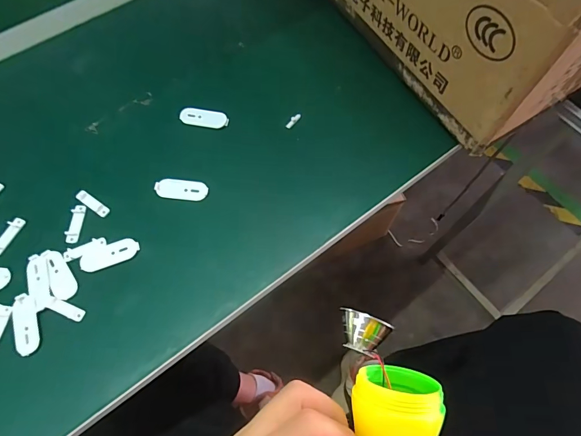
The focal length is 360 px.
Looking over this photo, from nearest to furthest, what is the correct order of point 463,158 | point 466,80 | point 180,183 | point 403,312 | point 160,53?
point 466,80
point 180,183
point 160,53
point 403,312
point 463,158

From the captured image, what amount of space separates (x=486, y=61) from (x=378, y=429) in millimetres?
280

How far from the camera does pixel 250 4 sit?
1.506 ft

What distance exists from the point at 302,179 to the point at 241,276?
0.373ft

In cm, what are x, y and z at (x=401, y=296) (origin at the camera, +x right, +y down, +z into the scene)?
(34.0, 24.0, 109.8)

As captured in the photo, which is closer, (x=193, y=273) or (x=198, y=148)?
(x=193, y=273)

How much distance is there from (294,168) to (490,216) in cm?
104.9

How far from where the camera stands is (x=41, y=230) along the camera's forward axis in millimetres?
340

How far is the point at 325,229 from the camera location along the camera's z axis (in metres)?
0.34

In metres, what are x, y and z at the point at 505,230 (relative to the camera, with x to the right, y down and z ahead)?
(0.674, 0.038, 1.119)

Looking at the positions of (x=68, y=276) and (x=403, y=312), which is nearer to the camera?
(x=68, y=276)

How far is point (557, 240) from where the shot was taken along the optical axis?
111.3cm

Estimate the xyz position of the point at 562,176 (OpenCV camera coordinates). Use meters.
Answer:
(0.960, -0.146, 1.254)

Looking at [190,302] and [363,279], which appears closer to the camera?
[190,302]

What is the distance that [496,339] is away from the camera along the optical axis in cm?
57.6

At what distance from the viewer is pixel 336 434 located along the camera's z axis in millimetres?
191

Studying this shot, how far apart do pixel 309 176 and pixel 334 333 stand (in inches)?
31.75

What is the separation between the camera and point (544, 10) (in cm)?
22.9

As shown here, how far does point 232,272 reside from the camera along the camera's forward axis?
1.076 ft

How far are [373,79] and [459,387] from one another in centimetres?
52.2

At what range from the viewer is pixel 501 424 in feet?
1.85

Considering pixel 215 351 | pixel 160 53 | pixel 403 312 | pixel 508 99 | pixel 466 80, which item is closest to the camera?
pixel 508 99

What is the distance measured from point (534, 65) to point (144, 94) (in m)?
0.37
